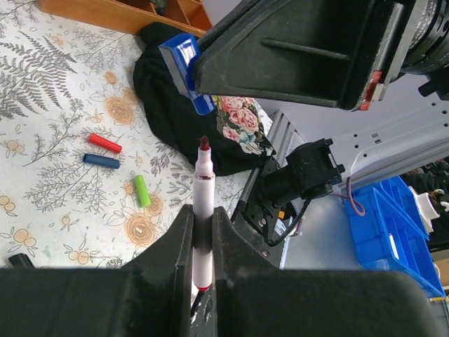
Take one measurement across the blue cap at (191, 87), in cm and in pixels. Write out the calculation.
Physical span ≈ 3.5 cm
Endpoints: (175, 37), (201, 115)
Span in pixels = √((201 - 175)² + (115 - 37)²) = 82 px
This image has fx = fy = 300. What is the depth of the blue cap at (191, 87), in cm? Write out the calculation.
Depth = focal length × physical span / span in pixels = 300 × 3.5 / 82 = 12.8 cm
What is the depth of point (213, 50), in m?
0.121
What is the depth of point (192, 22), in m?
0.649
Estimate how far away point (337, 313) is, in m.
0.031
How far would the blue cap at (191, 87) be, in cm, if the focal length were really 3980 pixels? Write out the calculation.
Depth = focal length × physical span / span in pixels = 3980 × 3.5 / 82 = 169.9 cm
